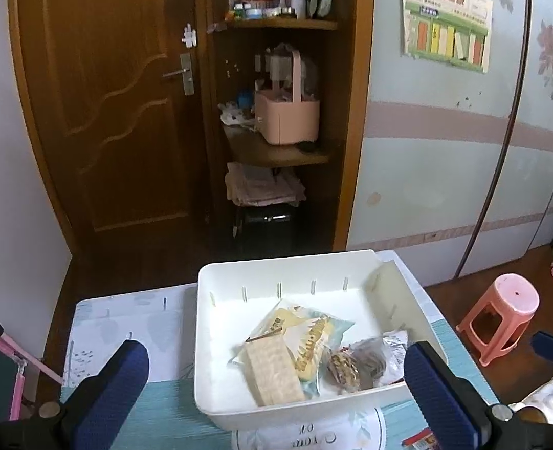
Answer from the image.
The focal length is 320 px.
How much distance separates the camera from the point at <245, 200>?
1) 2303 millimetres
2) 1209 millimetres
2
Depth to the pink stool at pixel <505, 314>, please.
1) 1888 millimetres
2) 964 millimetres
2
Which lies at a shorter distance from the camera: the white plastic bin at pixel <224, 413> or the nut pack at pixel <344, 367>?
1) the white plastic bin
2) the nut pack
1
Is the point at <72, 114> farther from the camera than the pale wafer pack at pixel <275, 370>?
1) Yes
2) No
1
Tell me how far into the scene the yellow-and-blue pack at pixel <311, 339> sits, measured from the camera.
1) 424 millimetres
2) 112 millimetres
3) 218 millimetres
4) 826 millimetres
1
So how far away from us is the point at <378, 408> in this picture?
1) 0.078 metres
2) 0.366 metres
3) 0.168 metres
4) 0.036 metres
2
